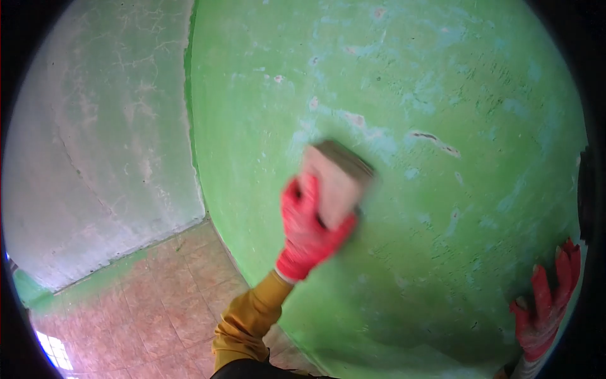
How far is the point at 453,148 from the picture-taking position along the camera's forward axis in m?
0.144

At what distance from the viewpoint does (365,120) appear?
219mm

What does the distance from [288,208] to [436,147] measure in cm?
22.2

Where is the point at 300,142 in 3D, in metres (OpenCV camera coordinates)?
(0.004, -0.093, 0.332)

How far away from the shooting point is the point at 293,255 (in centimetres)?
29.3

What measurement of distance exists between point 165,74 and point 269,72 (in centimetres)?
83.9

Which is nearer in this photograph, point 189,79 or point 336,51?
point 336,51

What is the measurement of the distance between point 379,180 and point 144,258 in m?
2.132

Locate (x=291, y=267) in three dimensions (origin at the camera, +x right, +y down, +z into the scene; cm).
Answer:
(-0.9, 11.3, 29.0)

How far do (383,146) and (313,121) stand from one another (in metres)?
0.124

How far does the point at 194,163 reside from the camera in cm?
129.8

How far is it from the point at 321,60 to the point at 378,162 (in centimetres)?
16.7

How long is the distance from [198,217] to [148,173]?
779mm

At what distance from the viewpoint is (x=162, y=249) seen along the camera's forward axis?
4.997 feet

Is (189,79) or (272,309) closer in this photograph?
(272,309)

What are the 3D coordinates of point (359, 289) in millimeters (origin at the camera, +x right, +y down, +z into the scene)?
(124, 190, 345)

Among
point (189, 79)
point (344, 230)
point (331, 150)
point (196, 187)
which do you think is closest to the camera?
point (331, 150)

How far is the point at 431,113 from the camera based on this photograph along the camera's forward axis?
150 millimetres

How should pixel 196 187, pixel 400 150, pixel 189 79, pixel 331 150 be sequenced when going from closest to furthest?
pixel 400 150, pixel 331 150, pixel 189 79, pixel 196 187

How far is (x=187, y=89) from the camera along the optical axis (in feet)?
2.806

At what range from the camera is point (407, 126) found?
17.8cm

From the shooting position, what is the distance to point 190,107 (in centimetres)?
96.2

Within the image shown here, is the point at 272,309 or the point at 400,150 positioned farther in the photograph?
the point at 272,309
